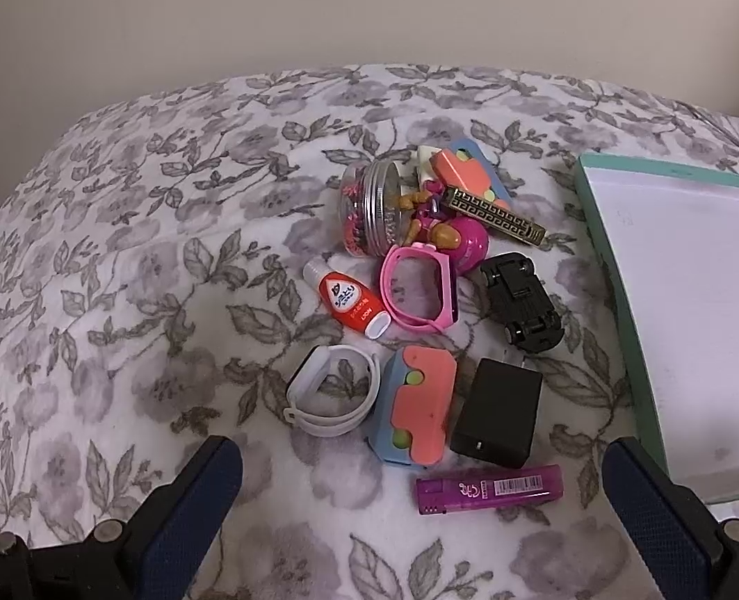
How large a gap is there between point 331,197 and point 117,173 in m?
0.327

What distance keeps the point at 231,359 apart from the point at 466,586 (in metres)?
0.209

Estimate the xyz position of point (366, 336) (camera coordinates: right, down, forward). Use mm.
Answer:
(-2, 24, 284)

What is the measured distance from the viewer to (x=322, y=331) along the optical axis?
0.291 m

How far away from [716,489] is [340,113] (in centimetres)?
50.1

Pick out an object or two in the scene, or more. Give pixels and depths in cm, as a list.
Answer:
- purple lighter (488, 489): 20.6 cm

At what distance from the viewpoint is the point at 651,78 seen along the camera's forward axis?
444 millimetres

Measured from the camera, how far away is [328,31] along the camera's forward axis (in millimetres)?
520

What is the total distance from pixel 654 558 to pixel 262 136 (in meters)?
0.497

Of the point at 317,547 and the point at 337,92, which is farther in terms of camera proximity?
the point at 337,92

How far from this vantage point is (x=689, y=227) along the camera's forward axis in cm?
30.1

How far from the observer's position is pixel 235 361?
11.28 inches

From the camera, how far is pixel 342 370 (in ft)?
0.896

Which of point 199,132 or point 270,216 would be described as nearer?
point 270,216

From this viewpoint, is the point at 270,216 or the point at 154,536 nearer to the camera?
the point at 154,536

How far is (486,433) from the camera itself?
207mm

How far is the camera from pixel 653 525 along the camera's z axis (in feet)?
0.226

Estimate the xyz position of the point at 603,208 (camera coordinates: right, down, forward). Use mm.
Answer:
(198, -81, 323)
